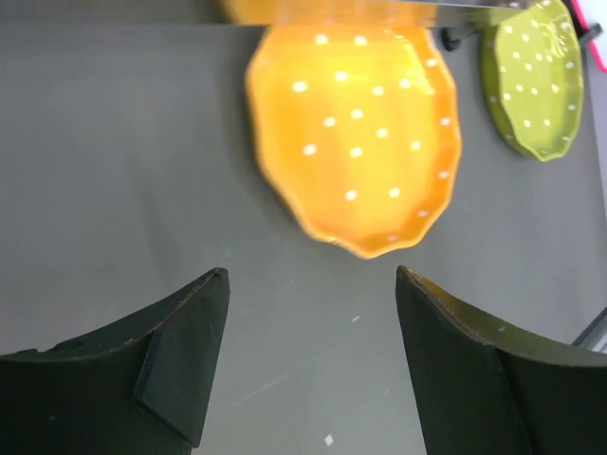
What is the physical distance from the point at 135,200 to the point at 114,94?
0.056 metres

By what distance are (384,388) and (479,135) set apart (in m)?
0.264

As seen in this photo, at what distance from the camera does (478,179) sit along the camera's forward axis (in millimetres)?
376

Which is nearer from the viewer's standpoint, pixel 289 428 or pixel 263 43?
pixel 263 43

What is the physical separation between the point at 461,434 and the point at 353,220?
0.195 meters

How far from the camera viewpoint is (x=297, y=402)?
10.11 inches

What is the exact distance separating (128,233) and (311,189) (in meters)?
0.115

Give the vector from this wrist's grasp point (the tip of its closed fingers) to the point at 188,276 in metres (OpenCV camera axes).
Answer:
(-0.071, 0.009, 0.065)

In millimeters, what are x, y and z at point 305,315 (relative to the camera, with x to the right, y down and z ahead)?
(-2, 61, 260)

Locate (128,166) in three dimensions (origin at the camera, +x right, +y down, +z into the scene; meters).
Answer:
(-0.096, -0.033, 0.197)

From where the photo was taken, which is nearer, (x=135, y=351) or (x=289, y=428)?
(x=135, y=351)

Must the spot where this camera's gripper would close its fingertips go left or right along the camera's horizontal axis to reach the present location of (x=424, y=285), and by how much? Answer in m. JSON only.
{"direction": "right", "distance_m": 0.036}

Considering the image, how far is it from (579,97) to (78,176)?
0.550 m

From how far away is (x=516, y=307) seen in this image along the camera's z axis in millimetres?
417

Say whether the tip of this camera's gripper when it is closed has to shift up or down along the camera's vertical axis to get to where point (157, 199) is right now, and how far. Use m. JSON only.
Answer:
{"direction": "up", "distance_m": 0.035}

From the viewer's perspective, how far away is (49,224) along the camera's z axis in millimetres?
178

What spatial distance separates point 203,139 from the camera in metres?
0.219

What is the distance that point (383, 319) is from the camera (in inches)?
11.90

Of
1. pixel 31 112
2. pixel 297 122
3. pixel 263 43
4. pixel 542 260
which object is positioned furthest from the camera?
pixel 542 260

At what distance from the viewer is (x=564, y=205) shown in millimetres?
484

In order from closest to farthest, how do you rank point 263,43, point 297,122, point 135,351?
point 135,351, point 263,43, point 297,122

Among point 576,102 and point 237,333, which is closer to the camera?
point 237,333

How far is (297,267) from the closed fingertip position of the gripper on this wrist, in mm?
108

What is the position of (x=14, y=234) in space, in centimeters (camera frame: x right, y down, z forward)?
(-13.6, 0.3, 17.0)

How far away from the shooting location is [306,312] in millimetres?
261

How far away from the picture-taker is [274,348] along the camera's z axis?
24.6 centimetres

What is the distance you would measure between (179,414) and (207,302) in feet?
0.112
